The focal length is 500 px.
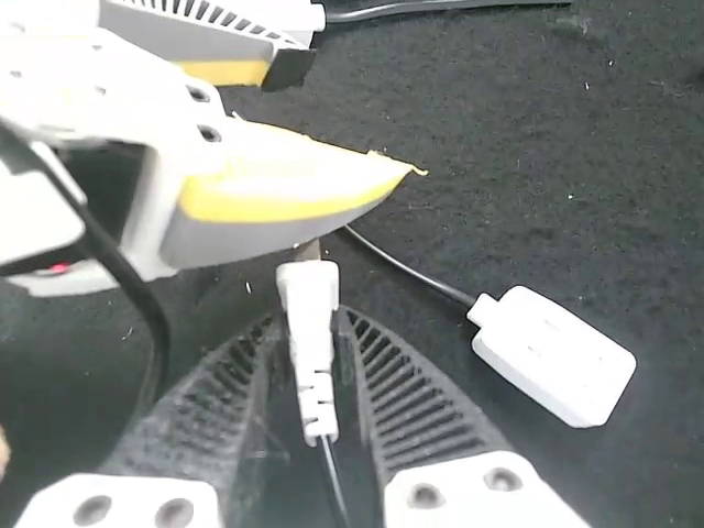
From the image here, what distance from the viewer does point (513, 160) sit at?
0.223 m

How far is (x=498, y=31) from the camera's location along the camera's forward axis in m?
0.250

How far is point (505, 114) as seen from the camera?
0.232 m

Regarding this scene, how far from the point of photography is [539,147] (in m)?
0.226

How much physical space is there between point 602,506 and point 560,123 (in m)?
0.159

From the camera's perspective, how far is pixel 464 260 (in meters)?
0.205

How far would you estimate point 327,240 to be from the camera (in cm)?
20.5

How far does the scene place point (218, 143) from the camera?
9.0cm

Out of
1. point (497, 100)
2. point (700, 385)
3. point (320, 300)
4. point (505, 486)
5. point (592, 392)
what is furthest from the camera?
point (497, 100)

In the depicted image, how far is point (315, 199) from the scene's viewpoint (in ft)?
0.338

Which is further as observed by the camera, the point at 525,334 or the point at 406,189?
the point at 406,189

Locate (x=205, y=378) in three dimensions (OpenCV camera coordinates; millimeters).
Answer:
(-27, 24, 97)

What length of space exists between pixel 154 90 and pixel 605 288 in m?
0.185

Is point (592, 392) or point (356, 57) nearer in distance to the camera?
point (592, 392)

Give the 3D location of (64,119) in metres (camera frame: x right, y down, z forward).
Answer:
(-0.043, -0.021, 0.077)

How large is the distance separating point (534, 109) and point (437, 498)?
0.204 metres

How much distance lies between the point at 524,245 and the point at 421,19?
12.7cm

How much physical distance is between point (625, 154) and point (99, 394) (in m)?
0.240

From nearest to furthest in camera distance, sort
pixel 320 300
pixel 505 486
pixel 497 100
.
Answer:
pixel 505 486 < pixel 320 300 < pixel 497 100

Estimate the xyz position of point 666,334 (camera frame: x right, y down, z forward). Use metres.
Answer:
(0.126, 0.031, 0.197)

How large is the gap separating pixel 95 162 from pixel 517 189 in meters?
0.179

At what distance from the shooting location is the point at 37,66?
0.078 meters

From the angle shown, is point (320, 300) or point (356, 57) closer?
point (320, 300)
